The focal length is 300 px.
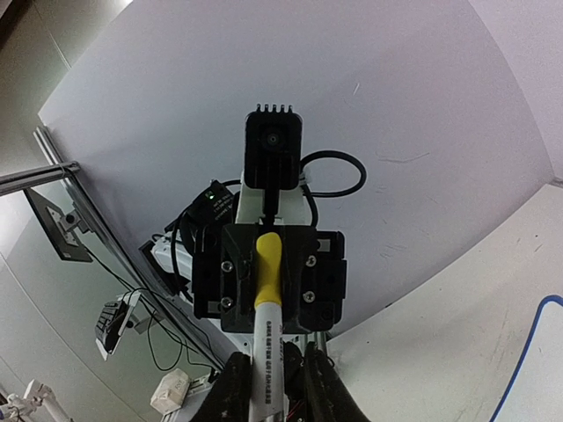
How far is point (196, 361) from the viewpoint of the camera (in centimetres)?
81.4

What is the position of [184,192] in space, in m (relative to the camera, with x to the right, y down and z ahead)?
(-0.202, -0.043, 0.651)

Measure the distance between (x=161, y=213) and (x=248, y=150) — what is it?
1.775ft

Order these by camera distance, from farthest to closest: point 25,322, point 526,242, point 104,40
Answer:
point 25,322 > point 104,40 > point 526,242

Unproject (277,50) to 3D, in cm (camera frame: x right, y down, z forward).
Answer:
(0.4, -33.1, 56.4)

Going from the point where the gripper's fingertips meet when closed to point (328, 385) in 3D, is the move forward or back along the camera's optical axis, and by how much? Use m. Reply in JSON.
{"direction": "back", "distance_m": 0.024}

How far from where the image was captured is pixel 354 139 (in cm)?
59.8

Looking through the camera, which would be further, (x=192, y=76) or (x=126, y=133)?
(x=126, y=133)

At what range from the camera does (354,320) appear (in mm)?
699

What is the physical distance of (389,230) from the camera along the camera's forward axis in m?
0.64

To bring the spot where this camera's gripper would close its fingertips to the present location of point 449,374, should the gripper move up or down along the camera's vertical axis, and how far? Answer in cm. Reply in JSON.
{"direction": "down", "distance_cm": 21.3}

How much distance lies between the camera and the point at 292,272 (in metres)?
0.15

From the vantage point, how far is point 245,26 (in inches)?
21.81

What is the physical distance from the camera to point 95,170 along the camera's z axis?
2.167 ft

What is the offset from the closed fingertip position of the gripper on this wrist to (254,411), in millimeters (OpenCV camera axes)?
(-9, 11, -14)

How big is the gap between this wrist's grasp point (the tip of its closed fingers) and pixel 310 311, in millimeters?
90

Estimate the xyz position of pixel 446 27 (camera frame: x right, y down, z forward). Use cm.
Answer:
(37.9, -40.8, 51.2)

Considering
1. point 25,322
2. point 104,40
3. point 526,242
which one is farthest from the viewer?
point 25,322

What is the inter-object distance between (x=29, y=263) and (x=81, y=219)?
2.332 ft

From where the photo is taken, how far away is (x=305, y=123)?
1.962 feet

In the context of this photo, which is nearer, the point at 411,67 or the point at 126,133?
the point at 411,67

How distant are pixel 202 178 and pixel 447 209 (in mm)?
552

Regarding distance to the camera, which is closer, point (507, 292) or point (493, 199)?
point (507, 292)

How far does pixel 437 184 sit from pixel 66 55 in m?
1.31

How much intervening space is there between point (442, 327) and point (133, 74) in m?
0.84

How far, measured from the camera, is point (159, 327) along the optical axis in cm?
77.6

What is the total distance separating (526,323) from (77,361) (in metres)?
1.71
